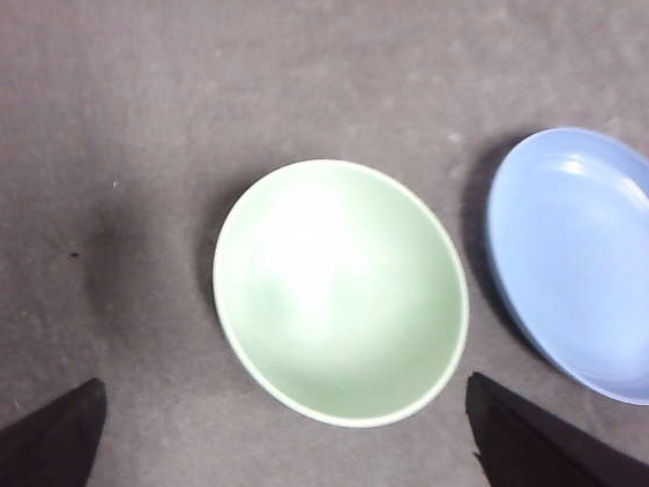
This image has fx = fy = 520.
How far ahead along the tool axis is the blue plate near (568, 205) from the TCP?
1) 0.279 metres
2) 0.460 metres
1
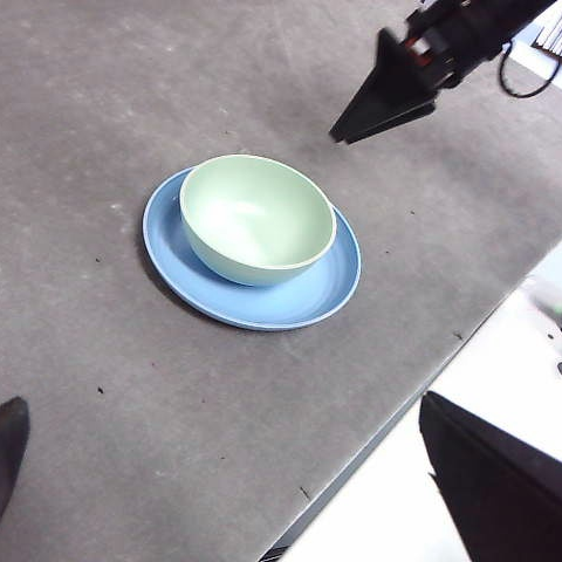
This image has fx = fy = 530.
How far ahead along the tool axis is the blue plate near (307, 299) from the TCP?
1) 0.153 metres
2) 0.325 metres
2
